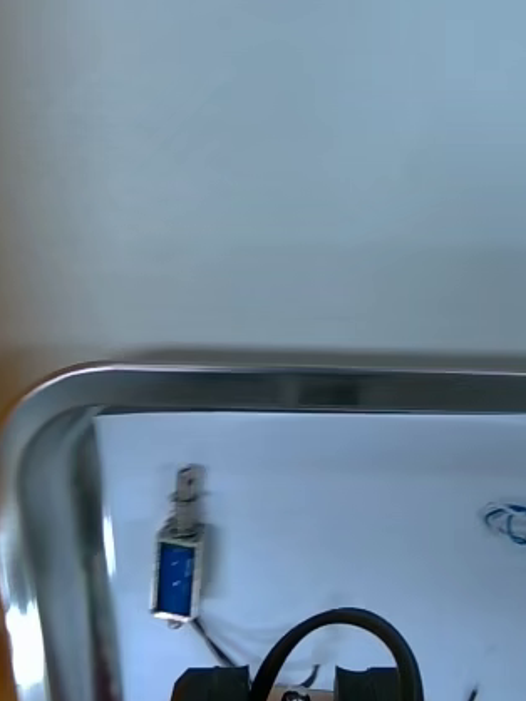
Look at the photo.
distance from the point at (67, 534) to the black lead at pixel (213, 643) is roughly 6.8 cm
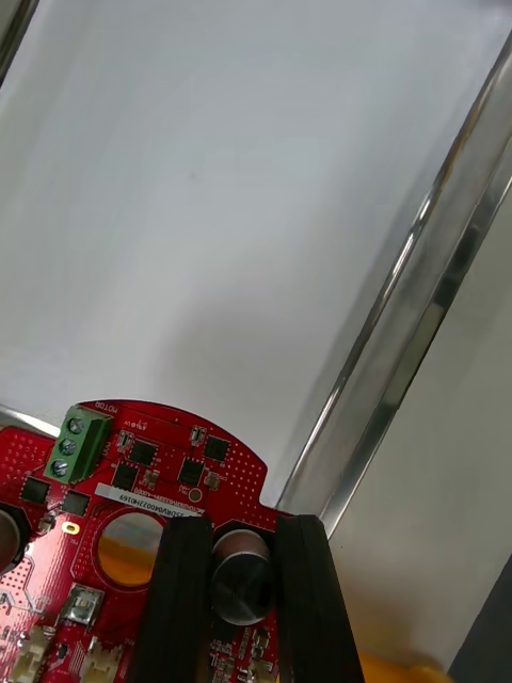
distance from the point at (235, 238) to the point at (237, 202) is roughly 1.8 cm
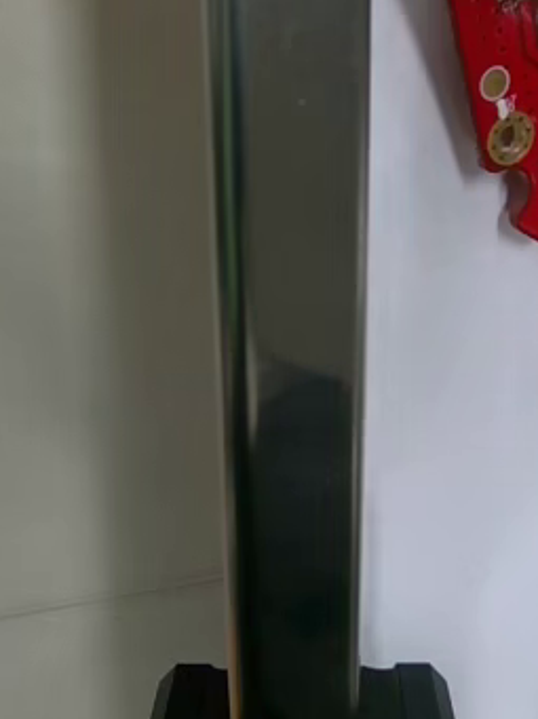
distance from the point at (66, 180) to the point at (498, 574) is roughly 10.3 cm
